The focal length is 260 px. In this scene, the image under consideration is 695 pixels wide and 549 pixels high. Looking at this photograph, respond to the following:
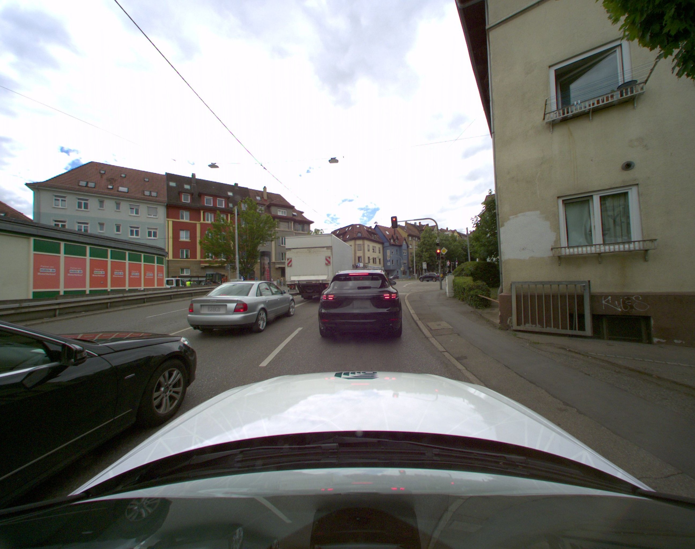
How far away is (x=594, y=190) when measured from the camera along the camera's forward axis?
5.45 metres

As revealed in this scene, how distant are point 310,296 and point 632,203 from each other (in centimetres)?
1336

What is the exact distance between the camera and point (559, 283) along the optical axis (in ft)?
18.3

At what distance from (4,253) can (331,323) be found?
1390cm

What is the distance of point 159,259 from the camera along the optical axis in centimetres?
1848

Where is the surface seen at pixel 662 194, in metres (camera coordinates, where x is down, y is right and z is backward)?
(-1.46, 5.84, -4.90)

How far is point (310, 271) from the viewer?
13458 mm

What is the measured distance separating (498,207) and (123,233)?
167 feet

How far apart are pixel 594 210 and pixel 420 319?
4.74 m

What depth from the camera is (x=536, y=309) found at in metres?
5.83

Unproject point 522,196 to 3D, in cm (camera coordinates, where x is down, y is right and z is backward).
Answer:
(-178, 402, -615)

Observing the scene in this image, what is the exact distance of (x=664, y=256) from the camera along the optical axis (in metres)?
4.85

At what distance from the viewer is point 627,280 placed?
5141 millimetres

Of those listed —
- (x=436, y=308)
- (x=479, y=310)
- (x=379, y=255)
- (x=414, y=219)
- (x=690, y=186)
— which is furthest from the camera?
(x=379, y=255)

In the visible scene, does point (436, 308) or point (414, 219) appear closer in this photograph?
point (436, 308)

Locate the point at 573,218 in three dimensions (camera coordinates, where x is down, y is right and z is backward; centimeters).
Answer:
(-118, 489, -575)

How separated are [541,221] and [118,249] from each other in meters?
20.0

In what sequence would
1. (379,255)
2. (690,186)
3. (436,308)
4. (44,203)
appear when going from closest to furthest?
1. (690,186)
2. (436,308)
3. (44,203)
4. (379,255)

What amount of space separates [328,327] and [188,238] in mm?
48338

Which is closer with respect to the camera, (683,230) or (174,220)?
(683,230)

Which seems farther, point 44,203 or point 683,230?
point 44,203

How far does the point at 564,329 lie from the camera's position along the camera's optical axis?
547cm

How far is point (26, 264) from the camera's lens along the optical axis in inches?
423
